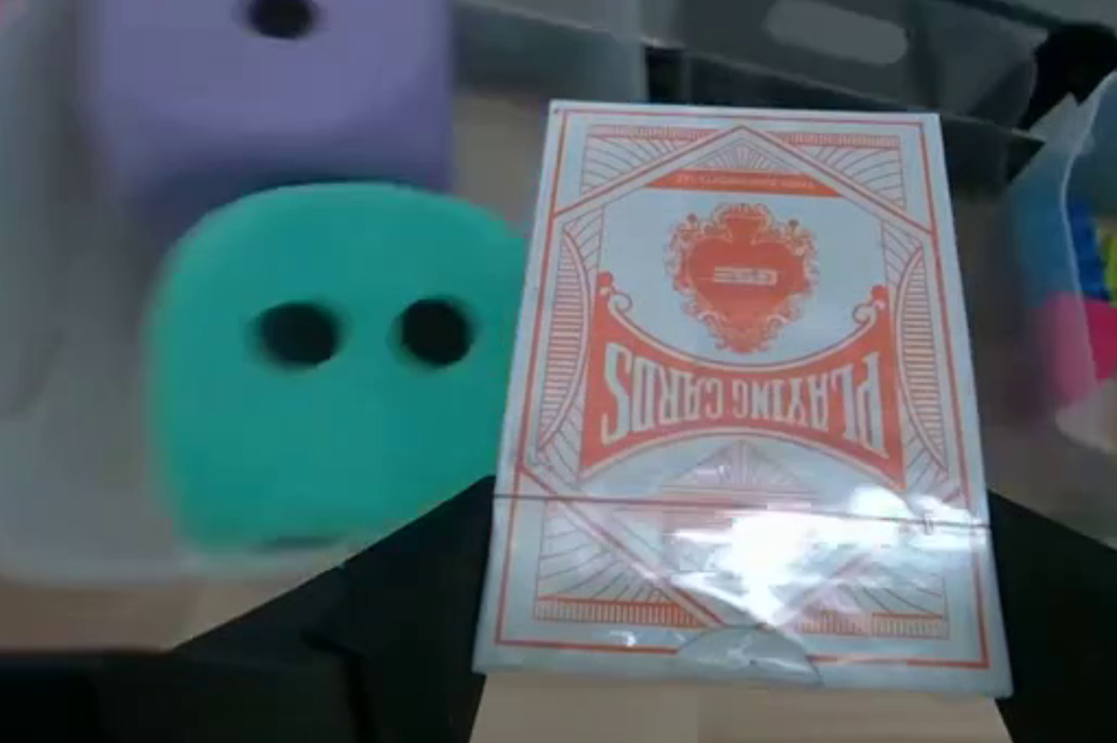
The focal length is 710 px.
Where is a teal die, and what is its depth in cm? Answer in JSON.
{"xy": [322, 368], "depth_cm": 14.7}
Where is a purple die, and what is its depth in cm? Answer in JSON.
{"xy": [322, 81], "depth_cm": 16.8}
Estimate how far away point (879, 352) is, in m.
0.10
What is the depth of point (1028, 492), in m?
0.23
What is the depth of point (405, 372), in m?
0.15
